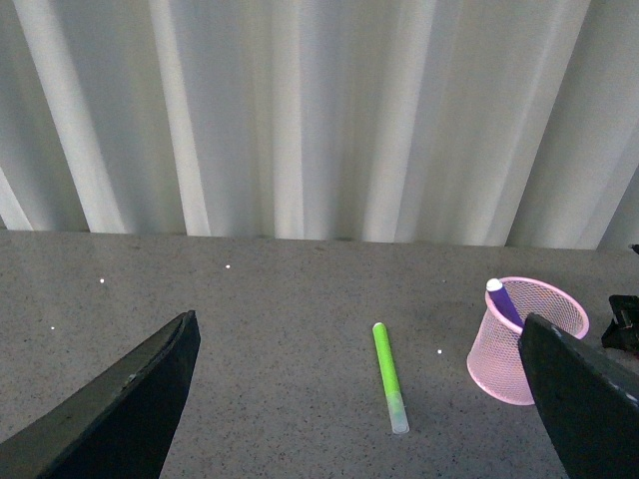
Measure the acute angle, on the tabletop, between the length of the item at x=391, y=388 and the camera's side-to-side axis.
87°

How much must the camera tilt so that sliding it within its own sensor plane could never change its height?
59°

